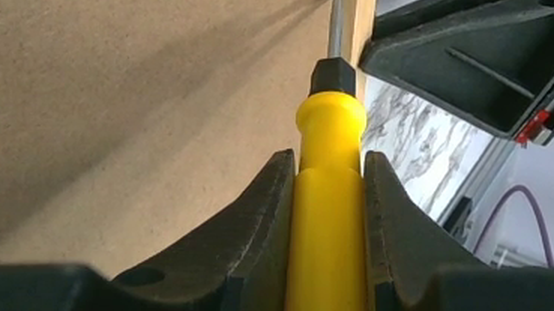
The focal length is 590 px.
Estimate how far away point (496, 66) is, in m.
0.256
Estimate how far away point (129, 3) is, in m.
0.134
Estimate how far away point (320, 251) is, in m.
0.100
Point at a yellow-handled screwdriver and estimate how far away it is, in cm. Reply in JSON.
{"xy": [328, 150], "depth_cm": 14.0}
